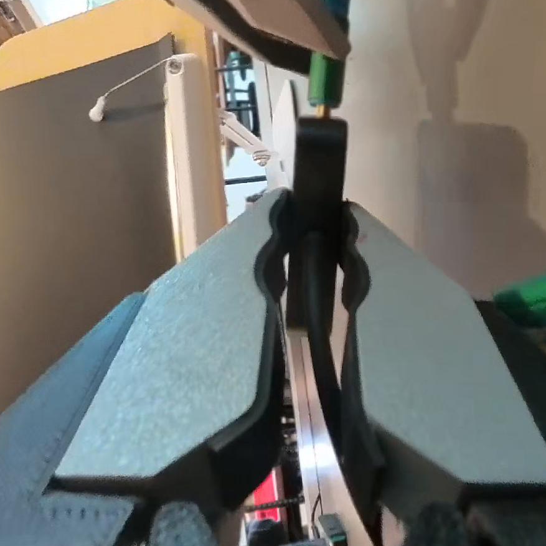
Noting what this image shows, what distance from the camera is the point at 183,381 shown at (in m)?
0.080

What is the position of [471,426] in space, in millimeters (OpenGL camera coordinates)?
(28, -22, -70)

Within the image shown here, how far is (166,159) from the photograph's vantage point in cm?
37.2

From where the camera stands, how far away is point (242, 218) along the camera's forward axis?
11.9cm

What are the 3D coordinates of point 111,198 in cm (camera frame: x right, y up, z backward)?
(-12.3, 5.9, -40.0)

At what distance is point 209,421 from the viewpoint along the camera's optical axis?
0.073m

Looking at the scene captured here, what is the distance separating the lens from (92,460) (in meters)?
0.070

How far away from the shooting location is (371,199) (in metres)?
0.225

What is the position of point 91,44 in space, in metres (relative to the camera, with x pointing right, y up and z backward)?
(-0.143, 0.185, -0.406)

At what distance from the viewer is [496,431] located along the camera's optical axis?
0.069 meters

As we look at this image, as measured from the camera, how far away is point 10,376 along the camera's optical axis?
461 mm

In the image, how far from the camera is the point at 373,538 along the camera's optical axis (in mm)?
149
